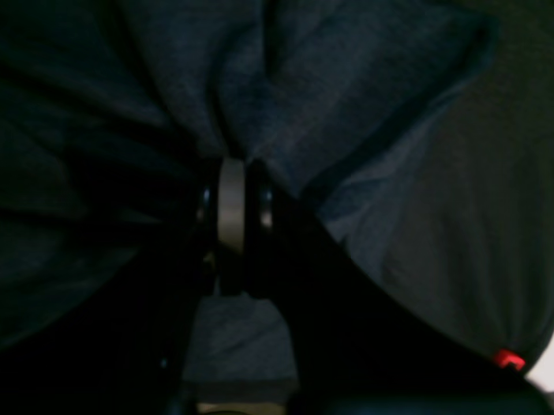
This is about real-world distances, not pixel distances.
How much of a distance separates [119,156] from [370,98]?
0.116 meters

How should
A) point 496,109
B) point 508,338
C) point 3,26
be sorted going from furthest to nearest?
point 508,338 > point 496,109 > point 3,26

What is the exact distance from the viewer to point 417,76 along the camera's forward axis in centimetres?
15.8

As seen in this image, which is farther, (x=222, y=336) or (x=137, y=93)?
(x=222, y=336)

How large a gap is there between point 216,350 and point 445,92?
0.175m

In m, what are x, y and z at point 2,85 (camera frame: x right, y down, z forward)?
(-0.097, -0.043, 0.101)

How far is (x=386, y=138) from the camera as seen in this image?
158 millimetres

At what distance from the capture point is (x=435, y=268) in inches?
8.86

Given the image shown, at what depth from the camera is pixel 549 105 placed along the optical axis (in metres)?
0.207

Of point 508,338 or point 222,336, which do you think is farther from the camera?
point 508,338

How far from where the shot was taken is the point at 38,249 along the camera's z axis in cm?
11.9

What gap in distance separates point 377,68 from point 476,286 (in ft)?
0.610

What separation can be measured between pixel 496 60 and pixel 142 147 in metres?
0.186

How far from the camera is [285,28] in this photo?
127mm

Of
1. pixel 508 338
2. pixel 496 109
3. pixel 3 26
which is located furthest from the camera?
pixel 508 338

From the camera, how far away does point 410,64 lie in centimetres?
15.5

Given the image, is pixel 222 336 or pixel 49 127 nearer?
pixel 49 127

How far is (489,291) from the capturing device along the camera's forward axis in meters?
0.257

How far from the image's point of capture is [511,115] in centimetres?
19.8

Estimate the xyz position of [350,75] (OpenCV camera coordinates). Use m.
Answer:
(0.032, -0.059, 0.146)

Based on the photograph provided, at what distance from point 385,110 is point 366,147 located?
0.065ft

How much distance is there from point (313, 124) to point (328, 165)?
2.2cm

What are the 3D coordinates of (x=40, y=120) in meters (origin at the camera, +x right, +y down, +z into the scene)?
(-0.087, -0.032, 0.106)
